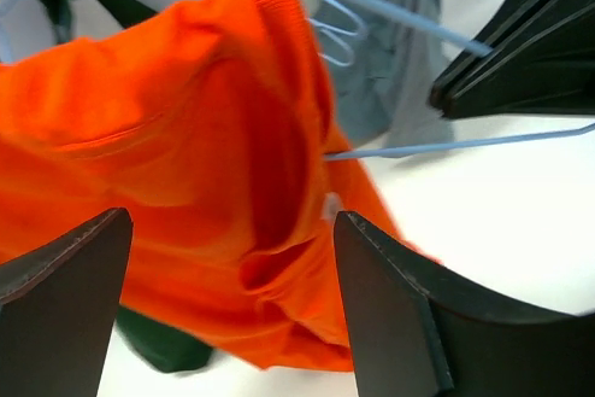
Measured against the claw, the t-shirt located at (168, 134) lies left.
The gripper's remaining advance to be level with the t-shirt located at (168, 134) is 4cm.
